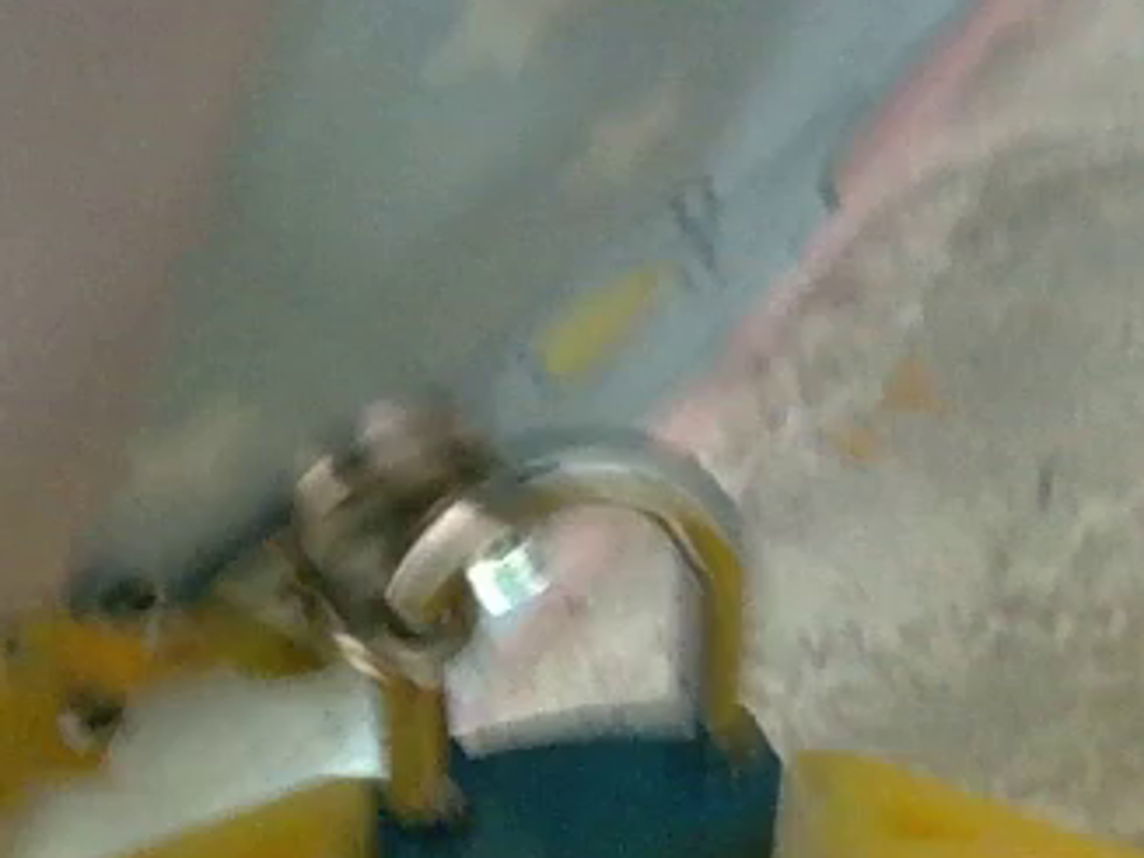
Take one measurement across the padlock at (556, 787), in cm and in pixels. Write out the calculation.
Actual size: about 2.5 cm
Edge pixels: (391, 785), (779, 792)
Size in pixels = sqrt((779 - 391)^2 + (792 - 785)^2) = 388 px
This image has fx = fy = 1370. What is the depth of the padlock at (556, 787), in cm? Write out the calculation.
Distance from the camera = focal length * actual size / size in pixels = 1370 * 2.5 / 388 = 8.8 cm
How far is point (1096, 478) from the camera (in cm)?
9.0
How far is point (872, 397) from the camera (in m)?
0.101
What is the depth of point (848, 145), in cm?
9.5
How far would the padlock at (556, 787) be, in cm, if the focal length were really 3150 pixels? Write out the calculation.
Distance from the camera = focal length * actual size / size in pixels = 3150 * 2.5 / 388 = 20.3 cm
